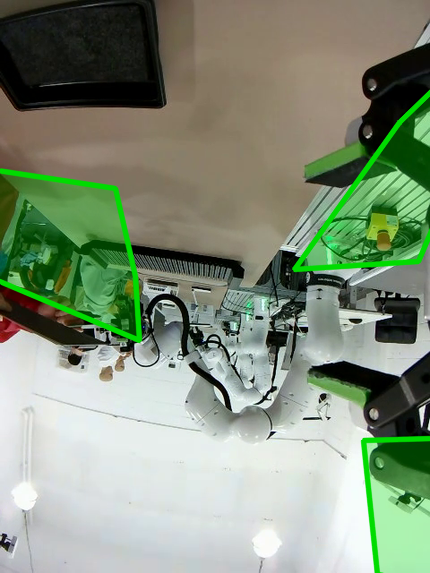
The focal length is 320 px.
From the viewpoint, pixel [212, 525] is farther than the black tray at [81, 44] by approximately 4.15m.
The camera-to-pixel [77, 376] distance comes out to 4.70m.
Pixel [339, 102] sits 0.28m from the camera.
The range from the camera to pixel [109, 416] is 4.63m.
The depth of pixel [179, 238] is 0.78m.
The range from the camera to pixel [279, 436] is 4.87m.
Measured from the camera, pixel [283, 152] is 0.39m away.
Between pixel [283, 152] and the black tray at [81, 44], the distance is 0.28m.
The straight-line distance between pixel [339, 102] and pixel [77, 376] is 5.33m.
